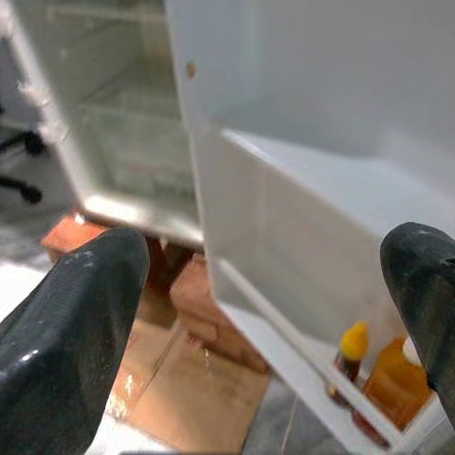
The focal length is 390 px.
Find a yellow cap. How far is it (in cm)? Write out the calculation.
Position in the image: (354, 341)
Endpoints: (354, 325), (354, 360)
Size in the image = 360 - 325 = 35 px
True size ~ 4.1 cm
Distance = focal length * true size / size in the image = 390 * 4.1 / 35 = 45.7 cm
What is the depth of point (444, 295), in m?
0.07
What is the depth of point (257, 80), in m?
0.37
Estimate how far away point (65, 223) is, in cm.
91.8
